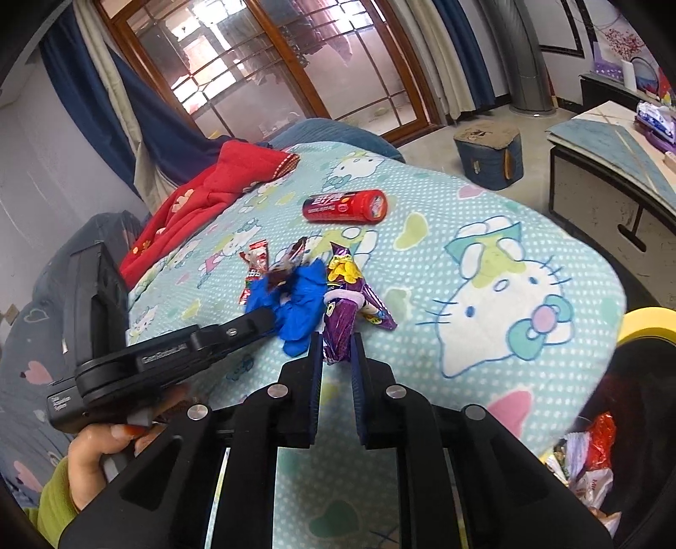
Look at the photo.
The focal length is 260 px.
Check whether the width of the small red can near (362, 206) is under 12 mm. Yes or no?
no
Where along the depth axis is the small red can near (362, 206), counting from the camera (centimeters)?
The depth is 23.3 cm.
